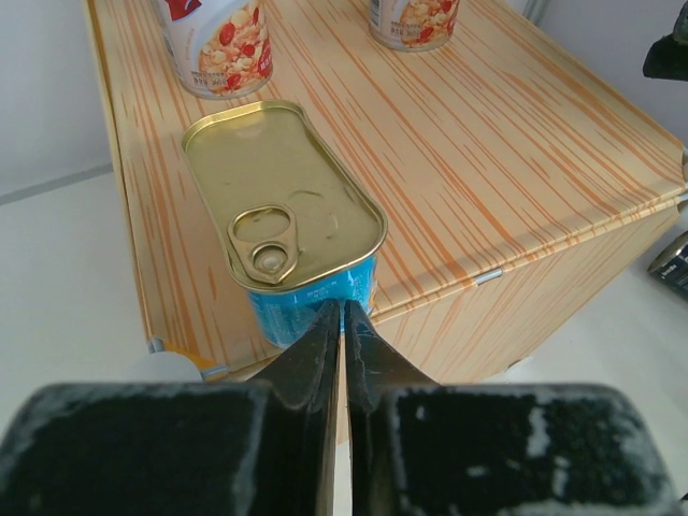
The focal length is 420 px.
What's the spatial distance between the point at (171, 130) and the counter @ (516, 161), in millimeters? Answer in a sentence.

Going straight from the point at (171, 130) to the counter @ (516, 161) covers 202 mm.

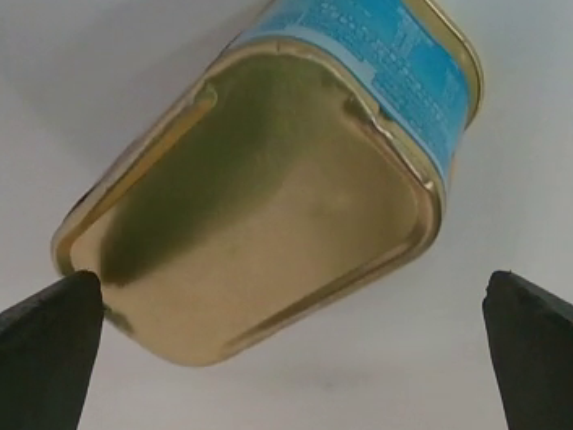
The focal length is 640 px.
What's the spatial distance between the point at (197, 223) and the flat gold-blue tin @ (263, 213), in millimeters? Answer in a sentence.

Going straight from the point at (197, 223) to the flat gold-blue tin @ (263, 213) covers 16 mm.

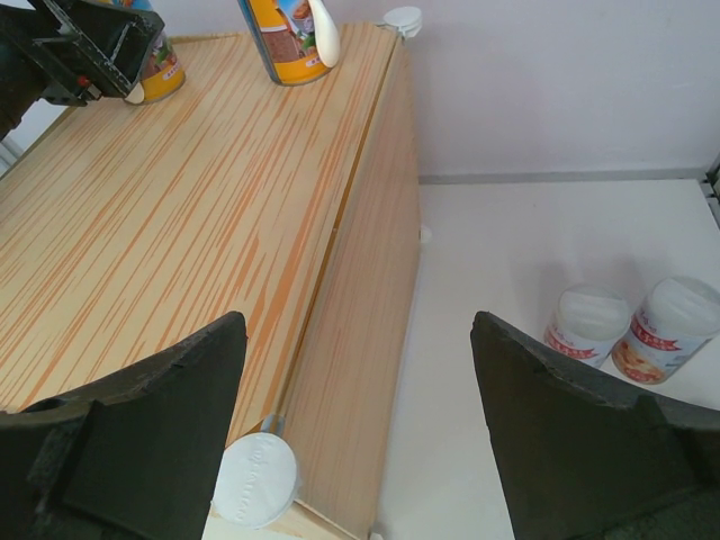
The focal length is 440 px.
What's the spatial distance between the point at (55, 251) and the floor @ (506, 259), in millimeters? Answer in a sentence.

Going straight from the point at (55, 251) to the floor @ (506, 259) covers 512 mm.

